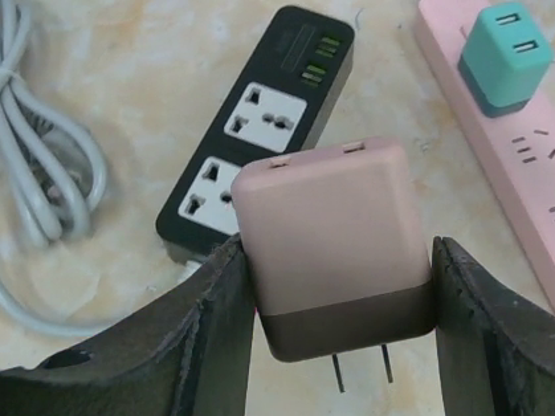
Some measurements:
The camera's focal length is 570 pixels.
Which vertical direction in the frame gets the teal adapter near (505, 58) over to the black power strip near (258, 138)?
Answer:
Down.
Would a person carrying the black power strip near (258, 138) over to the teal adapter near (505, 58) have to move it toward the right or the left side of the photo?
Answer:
Right.
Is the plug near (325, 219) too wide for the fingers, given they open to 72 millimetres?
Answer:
No.
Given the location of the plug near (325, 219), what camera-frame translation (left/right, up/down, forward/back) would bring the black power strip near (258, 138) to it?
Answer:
40 millimetres right / 29 millimetres down / 169 millimetres back.
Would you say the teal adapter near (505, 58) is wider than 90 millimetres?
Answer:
No.
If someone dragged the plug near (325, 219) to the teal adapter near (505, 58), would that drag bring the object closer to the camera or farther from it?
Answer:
Farther.
